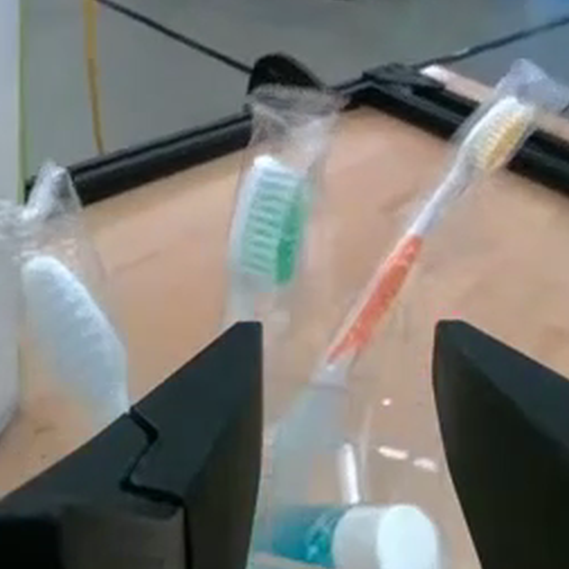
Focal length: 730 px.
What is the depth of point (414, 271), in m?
0.46
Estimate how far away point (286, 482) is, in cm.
30.7
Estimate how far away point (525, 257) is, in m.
0.50
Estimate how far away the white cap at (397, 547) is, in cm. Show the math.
True size ≈ 2.9 cm
Edges: (333, 547), (439, 547)
Size in pixels = 439 - 333 = 106 px
Distance from the camera = focal length × true size / size in pixels = 730 × 2.9 / 106 = 20.0 cm
